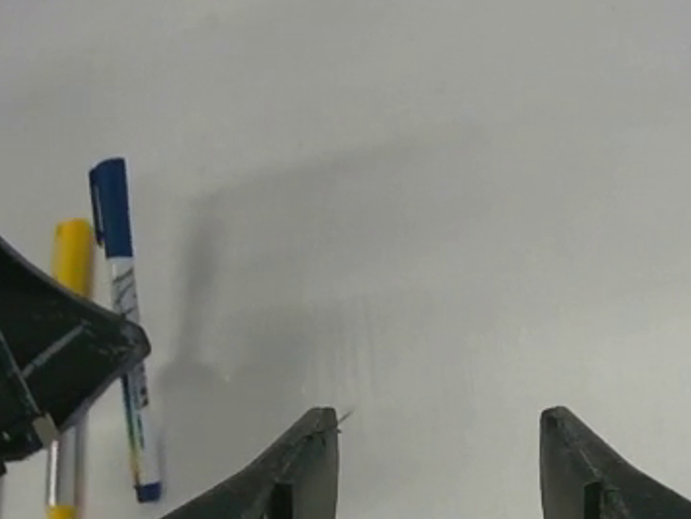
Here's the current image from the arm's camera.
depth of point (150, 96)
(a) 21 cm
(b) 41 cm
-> (b)
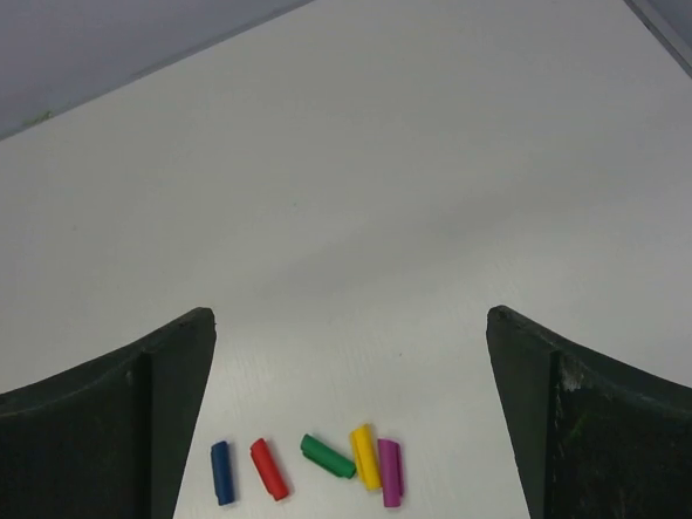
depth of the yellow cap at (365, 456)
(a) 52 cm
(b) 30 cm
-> (b)
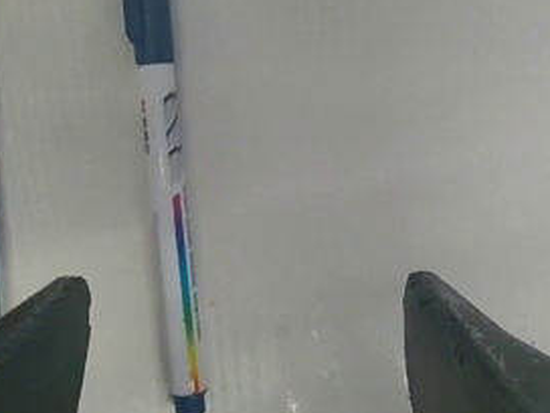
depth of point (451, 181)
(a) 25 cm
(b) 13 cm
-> (a)
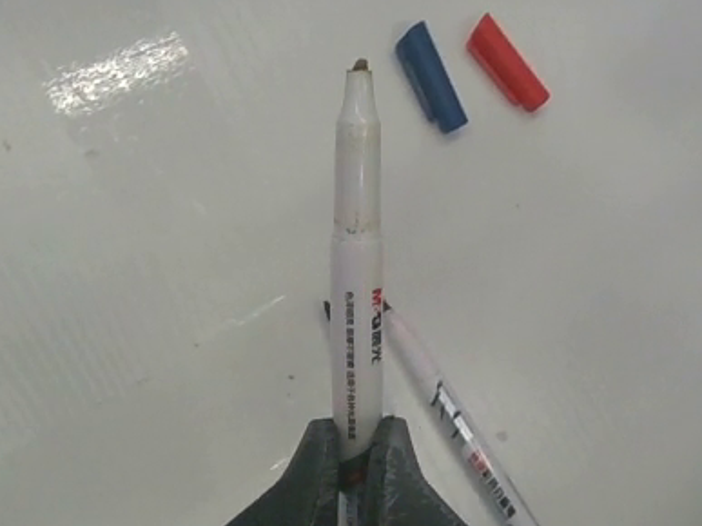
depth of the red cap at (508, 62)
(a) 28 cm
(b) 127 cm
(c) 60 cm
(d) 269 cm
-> (a)
